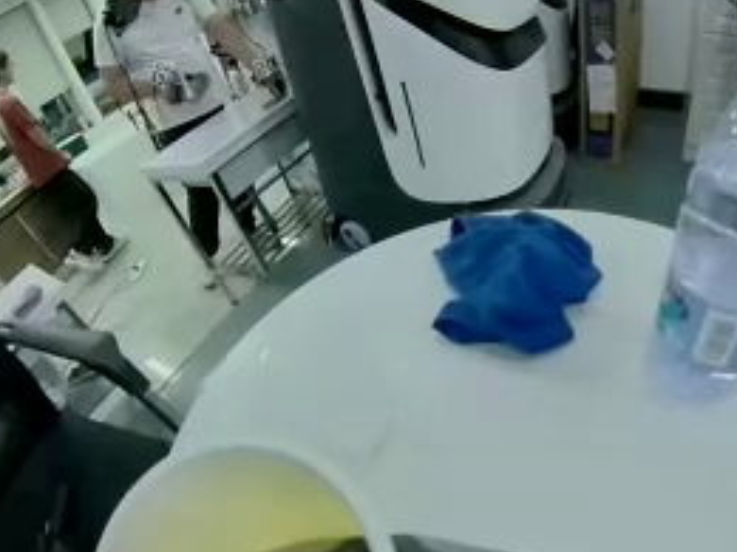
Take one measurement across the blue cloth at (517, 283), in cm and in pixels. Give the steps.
Actual span ≈ 11.3 cm
Edge pixels: (446, 283), (599, 283)
Apparent span = 599 - 446 = 153 px
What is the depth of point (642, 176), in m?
1.395
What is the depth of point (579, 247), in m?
0.308
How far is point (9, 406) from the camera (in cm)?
57.0
